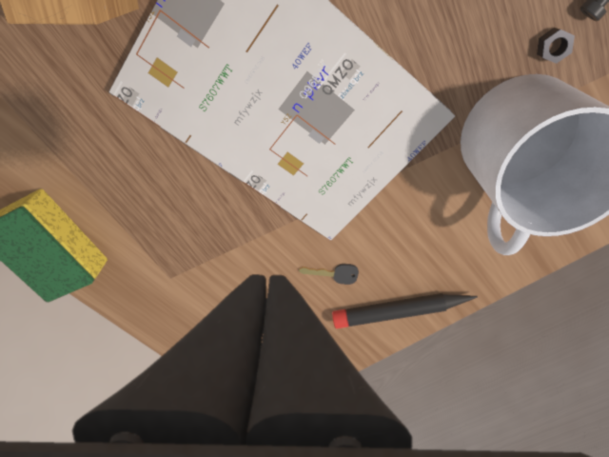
Input: Could you estimate how far the sponge at (47, 248) is from the camera? Answer in a sentence.
Output: It's roughly 364 mm from the lens.
Input: Find the left/right offset of the key at (338, 273) relative to the tips of the gripper. Tell me briefly.
Output: Around 40 mm right.
Input: How far must I translate sideways so my jaws align with the nut at (562, 49)? Tell me briefly.
Output: Roughly 188 mm right for the nut at (562, 49).
Input: State whether the marker at (398, 309) appears left or right of the gripper. Answer in a sentence.
Output: That's right.
Input: How far do the fingertips need to slide left or right to match up with the sponge at (47, 248)? Tell me briefly.
Output: Should be 208 mm left.
